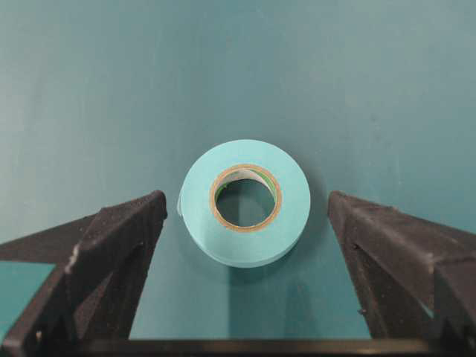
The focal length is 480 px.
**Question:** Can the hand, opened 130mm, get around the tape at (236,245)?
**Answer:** yep

